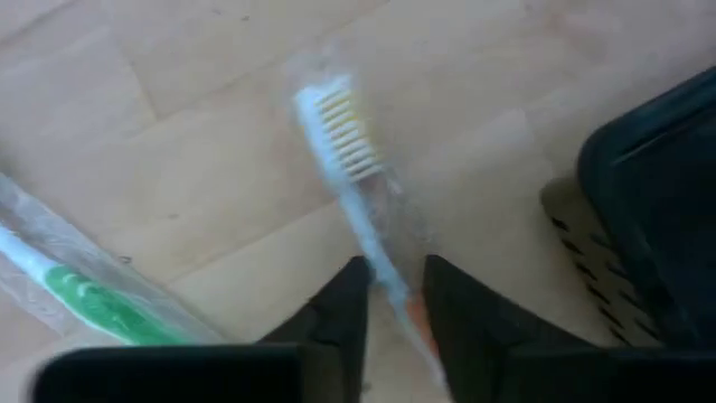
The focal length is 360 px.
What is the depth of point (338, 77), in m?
0.106
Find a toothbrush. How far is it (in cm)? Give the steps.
Location: (333, 127)
Edges: (320, 85), (422, 355)
Size in the image = √((422 - 320)² + (355 - 85)²) = 289 px
True size ≈ 8.5 cm
Depth = focal length · true size / size in the image = 360 · 8.5 / 289 = 10.6 cm
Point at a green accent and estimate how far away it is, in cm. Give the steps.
Location: (103, 308)
Edges: (104, 330), (122, 296)
Size in the image = √((122 - 104)² + (330 - 296)²) = 38 px
True size ≈ 1.1 cm
Depth = focal length · true size / size in the image = 360 · 1.1 / 38 = 10.4 cm
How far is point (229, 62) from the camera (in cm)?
10.7
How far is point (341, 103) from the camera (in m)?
0.105
